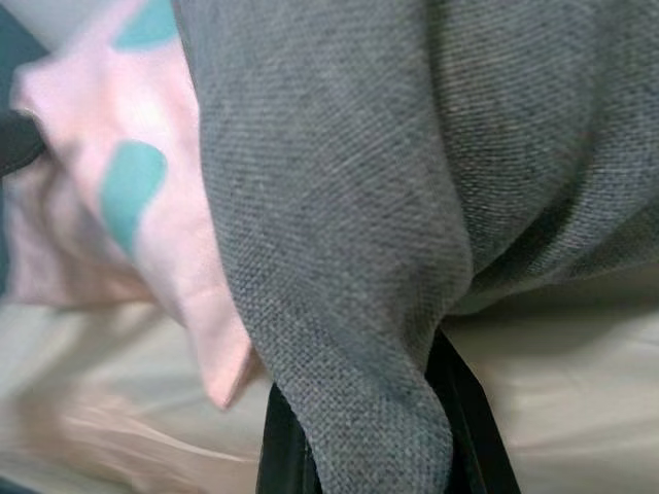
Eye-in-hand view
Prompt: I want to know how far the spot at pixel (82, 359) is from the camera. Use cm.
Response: ~23.8 centimetres

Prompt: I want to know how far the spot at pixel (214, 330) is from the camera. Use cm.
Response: ~10.2 centimetres

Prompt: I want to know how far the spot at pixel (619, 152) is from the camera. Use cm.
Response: ~6.1 centimetres

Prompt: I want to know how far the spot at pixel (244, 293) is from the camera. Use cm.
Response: ~6.2 centimetres

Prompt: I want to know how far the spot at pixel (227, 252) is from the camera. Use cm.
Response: ~6.3 centimetres

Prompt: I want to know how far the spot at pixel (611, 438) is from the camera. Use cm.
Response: ~10.4 centimetres

